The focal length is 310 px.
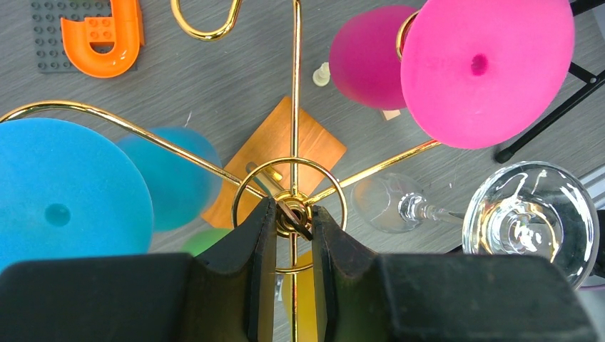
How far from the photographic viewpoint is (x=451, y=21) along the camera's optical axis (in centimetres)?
13.1

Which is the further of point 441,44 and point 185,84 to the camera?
point 185,84

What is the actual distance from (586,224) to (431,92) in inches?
3.69

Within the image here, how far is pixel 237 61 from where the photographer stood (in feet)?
1.494

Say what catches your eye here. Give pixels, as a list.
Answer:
- bowl [367,58]

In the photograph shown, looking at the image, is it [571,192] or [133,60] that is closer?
[571,192]

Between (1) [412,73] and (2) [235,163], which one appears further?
(2) [235,163]

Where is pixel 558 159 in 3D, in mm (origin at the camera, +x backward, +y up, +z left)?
(-520, 20, -437)

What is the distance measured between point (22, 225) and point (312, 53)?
0.422 meters

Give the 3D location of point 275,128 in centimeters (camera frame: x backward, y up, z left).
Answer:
(-44.5, 6.2, 4.0)

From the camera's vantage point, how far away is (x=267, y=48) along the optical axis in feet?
1.508

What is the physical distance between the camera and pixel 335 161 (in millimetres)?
458

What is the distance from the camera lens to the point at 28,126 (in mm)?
111

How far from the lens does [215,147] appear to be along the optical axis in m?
0.457

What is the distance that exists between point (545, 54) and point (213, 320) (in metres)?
0.161

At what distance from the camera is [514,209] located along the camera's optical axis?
0.451 ft

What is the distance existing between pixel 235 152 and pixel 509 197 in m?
0.380

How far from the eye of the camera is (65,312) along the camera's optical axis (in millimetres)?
30
